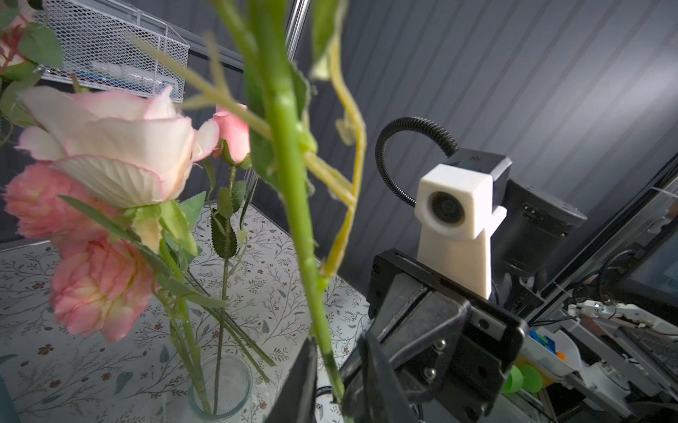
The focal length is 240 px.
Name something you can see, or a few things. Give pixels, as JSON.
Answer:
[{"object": "glass vase", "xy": [238, 384]}, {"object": "close green stem", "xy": [291, 183]}]

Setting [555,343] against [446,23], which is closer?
[446,23]

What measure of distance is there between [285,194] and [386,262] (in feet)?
0.431

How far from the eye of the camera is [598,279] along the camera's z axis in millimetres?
565

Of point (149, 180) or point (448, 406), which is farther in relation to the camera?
point (448, 406)

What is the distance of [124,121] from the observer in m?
0.103

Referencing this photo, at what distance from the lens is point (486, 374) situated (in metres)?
0.144

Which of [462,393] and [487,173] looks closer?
[487,173]

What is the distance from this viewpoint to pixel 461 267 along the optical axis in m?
0.155

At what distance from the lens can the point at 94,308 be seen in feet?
0.484

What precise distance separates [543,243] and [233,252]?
29.0 cm

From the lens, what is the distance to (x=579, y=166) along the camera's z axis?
55.4 centimetres

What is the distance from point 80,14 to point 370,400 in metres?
0.635

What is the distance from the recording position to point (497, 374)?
0.140 m

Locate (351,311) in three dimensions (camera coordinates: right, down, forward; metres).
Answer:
(0.036, 0.285, 0.725)

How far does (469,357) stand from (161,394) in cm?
49.3

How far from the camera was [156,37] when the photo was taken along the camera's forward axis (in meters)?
0.465

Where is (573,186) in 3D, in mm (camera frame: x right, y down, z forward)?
(558, -57, 566)
